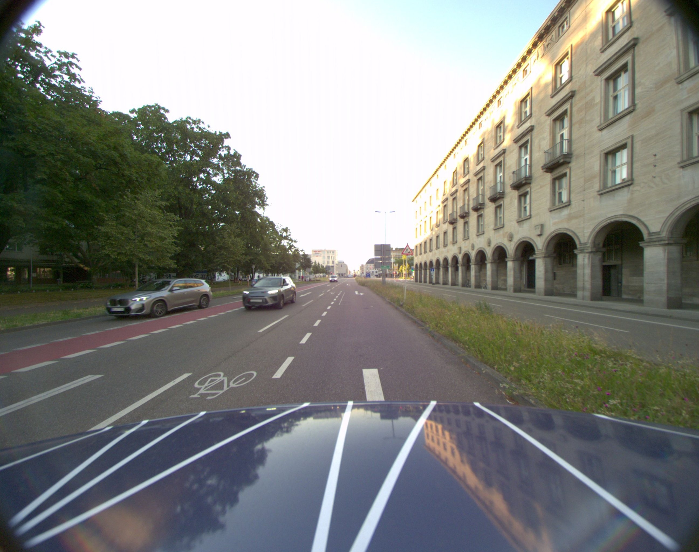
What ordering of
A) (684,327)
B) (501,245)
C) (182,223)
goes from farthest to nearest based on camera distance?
(501,245) → (182,223) → (684,327)

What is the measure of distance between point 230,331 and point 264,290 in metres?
4.20

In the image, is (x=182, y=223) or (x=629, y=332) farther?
(x=182, y=223)

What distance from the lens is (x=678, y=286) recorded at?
44.7 ft

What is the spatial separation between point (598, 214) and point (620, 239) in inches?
163

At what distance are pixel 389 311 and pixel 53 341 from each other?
10.8m

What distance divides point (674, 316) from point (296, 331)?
15.7m

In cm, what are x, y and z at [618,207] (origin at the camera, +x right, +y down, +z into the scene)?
(1478, -395, 1355)

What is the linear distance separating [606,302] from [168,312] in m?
23.8

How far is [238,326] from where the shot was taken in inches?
332

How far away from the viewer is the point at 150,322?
979 cm

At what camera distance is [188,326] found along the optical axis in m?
8.67

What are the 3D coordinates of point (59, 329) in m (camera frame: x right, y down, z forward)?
(-10.38, 1.81, 8.75)

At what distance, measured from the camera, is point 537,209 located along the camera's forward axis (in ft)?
64.2

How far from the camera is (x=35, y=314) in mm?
11206

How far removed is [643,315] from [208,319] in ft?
61.6

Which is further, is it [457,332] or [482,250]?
[482,250]

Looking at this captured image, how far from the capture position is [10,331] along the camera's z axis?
25.9ft

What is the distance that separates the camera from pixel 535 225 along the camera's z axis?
65.1 ft

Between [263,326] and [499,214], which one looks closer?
[263,326]

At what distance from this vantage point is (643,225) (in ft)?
40.6

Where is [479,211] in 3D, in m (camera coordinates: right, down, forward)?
(15.01, -7.79, 28.59)

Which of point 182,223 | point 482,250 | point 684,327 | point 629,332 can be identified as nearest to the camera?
point 629,332
